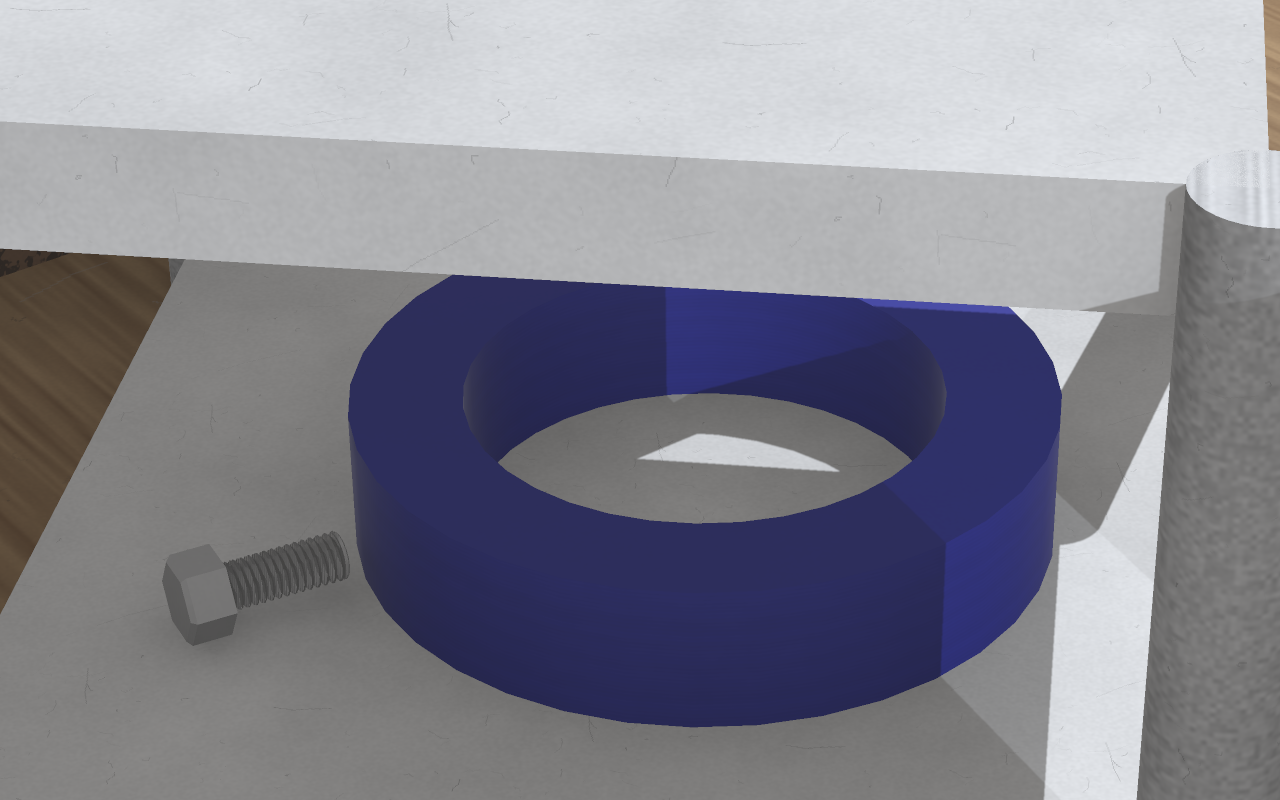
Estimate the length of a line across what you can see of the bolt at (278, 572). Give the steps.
Actual size ~ 2.9 cm
Edge pixels: (168, 603), (347, 553)
Size in the image = sqrt((347 - 168)**2 + (603 - 553)**2) = 186 px
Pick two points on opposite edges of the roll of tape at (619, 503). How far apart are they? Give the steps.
Actual size ~ 10.8 cm
Edge pixels: (353, 488), (1053, 528)
Size in the image = sqrt((1053 - 353)**2 + (528 - 488)**2) = 701 px
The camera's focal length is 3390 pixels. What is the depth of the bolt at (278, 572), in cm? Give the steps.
Distance = focal length * actual size / size in the image = 3390 * 2.9 / 186 = 52.9 cm
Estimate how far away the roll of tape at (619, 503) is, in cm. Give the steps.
Distance = focal length * actual size / size in the image = 3390 * 10.8 / 701 = 52.2 cm
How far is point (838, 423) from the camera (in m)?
0.57
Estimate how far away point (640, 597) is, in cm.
48.6
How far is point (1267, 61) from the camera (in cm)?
71.6
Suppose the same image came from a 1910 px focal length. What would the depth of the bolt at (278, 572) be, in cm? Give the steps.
Distance = focal length * actual size / size in the image = 1910 * 2.9 / 186 = 29.8 cm
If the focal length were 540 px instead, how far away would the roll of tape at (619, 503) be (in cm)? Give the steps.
Distance = focal length * actual size / size in the image = 540 * 10.8 / 701 = 8.3 cm
